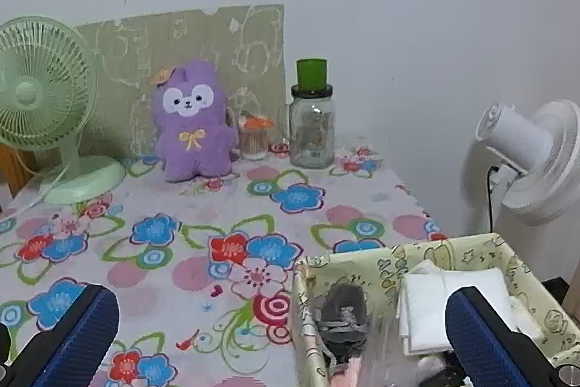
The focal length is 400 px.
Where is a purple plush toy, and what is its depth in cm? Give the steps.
Location: (192, 121)
Edges: (157, 124), (226, 117)
Apparent span = √((226 - 157)² + (124 - 117)²) = 69 px
Real span ≈ 12.5 cm
Depth = focal length · real span / apparent span = 400 · 12.5 / 69 = 72.5 cm
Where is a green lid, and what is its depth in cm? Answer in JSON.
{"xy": [312, 76], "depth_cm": 65.0}
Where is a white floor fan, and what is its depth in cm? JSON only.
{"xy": [540, 160], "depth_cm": 70.8}
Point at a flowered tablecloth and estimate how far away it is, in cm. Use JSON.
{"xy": [181, 251], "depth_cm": 50.2}
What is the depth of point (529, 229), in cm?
105.8
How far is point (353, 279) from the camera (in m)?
0.330
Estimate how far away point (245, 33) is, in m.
0.735
